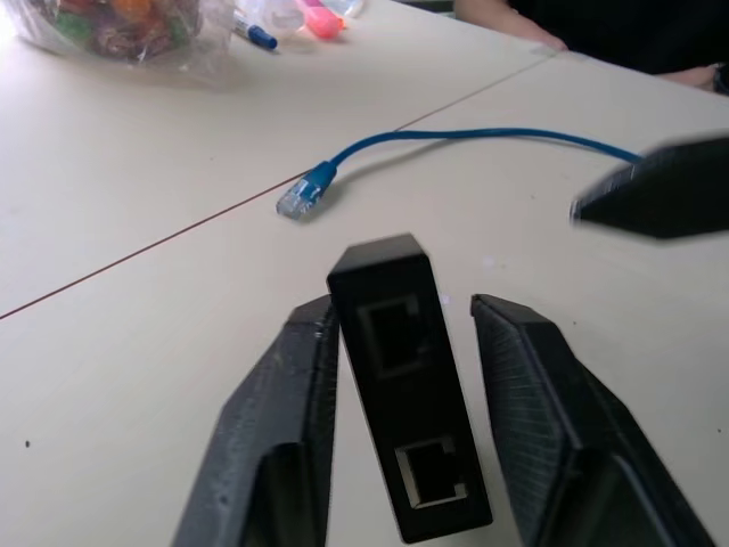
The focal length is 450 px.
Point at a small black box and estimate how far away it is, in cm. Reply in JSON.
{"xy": [404, 386], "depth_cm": 9.1}
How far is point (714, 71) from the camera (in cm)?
60.5
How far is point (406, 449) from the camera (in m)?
0.094
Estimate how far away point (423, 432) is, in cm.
9.2
